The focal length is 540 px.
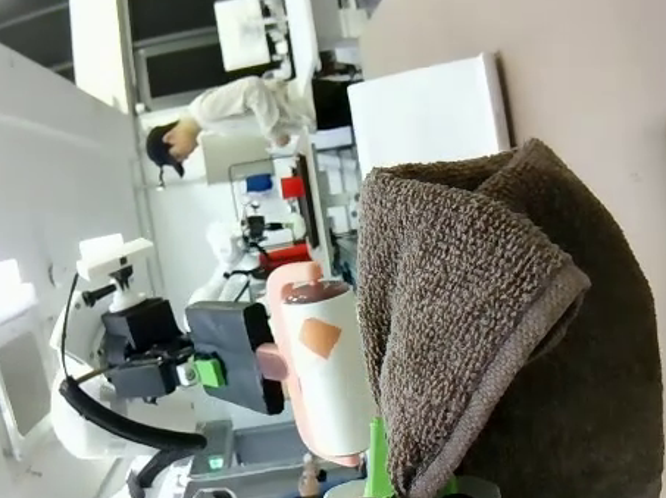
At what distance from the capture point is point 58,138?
12.069 ft

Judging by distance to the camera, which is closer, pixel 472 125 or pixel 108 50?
pixel 472 125

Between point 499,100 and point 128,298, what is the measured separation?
363 mm

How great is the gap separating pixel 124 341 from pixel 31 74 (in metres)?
3.719

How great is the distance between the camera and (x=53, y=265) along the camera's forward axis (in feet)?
10.861

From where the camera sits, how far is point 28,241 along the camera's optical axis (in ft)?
9.800

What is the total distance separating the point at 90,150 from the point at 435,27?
4.600 m

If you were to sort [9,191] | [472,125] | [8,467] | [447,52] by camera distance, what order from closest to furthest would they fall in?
[472,125], [447,52], [8,467], [9,191]

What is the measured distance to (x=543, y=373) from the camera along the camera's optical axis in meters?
0.137

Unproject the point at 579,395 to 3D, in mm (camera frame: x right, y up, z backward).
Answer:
(70, -40, -135)

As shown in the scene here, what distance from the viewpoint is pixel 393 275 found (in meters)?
0.129

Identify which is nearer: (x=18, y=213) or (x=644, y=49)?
(x=644, y=49)

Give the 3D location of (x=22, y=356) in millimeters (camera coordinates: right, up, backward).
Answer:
(-1757, -583, -2649)

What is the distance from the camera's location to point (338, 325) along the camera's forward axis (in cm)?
29.1

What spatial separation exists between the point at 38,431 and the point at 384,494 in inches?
124.10

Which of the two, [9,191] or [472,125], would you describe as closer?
[472,125]

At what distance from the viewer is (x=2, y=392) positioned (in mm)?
2273

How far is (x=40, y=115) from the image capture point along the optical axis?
11.193 ft

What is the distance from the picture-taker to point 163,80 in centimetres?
579.3

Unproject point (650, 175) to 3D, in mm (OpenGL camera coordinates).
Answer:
(139, 35, -207)

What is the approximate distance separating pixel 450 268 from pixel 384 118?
28.6cm

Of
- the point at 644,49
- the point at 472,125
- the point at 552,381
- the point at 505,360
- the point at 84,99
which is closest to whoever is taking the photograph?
the point at 505,360

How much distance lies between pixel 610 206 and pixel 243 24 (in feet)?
16.152
